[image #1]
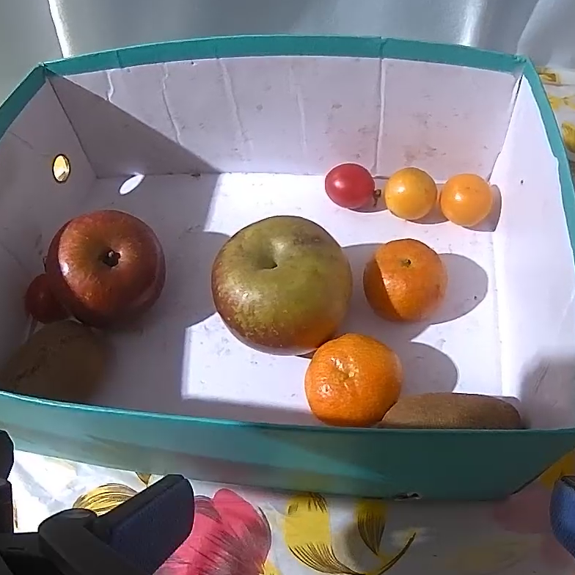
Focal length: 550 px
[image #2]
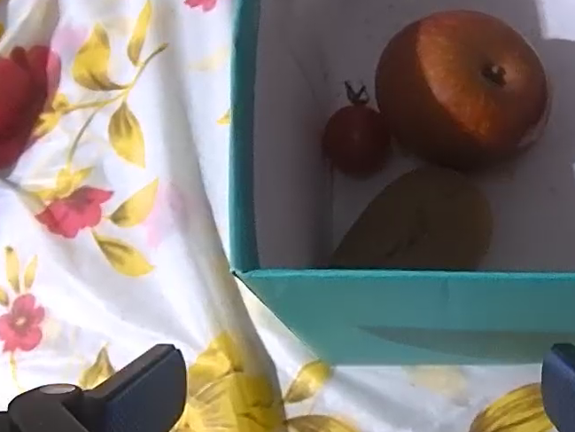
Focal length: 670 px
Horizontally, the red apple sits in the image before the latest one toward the left.
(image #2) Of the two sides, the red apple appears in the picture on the right.
